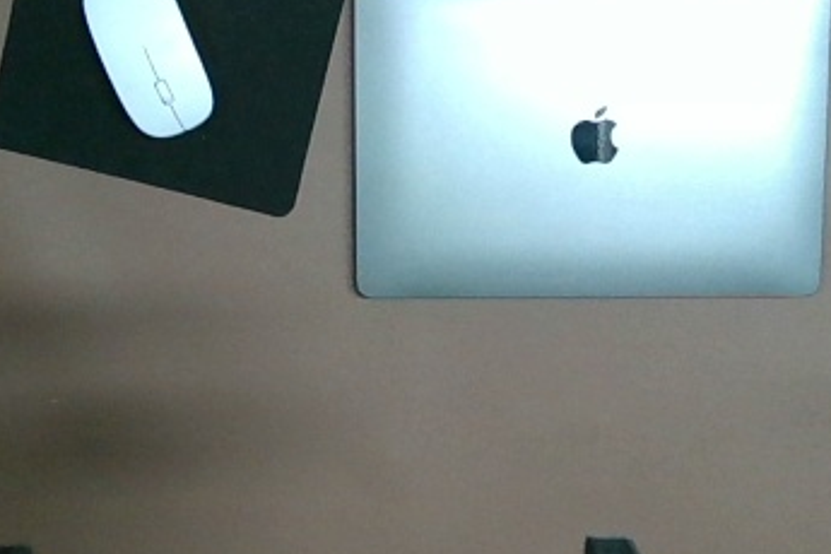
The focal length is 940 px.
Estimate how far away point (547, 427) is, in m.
0.622
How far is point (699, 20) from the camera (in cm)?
59.2
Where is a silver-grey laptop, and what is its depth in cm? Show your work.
Pixel: (576, 131)
Edges: (357, 133), (824, 133)
Apparent size = 824 − 357 = 467 px
Real size ≈ 30.1 cm
Depth = focal length × real size / apparent size = 940 × 30.1 / 467 = 60.6 cm
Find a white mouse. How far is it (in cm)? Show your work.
Pixel: (143, 42)
Edges: (103, 68), (188, 33)
Apparent size = √((188 − 103)² + (68 − 33)²) = 92 px
Real size ≈ 5.7 cm
Depth = focal length × real size / apparent size = 940 × 5.7 / 92 = 58.2 cm
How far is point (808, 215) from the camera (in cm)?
60.2
